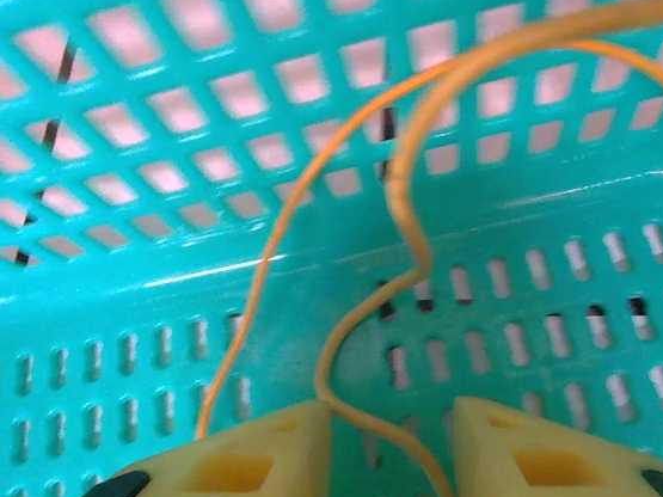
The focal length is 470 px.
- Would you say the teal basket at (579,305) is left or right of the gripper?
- right
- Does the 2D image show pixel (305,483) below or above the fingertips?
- below
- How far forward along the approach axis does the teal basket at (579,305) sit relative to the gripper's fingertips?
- about 2.0 cm
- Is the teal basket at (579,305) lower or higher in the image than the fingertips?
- higher
